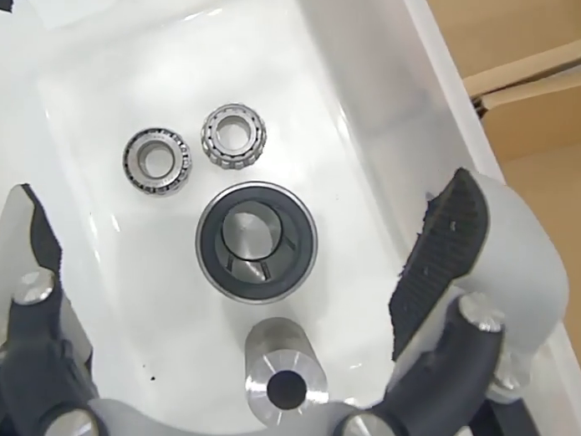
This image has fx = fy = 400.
camera range to the cylindrical bearing at (x=156, y=158)	9 in
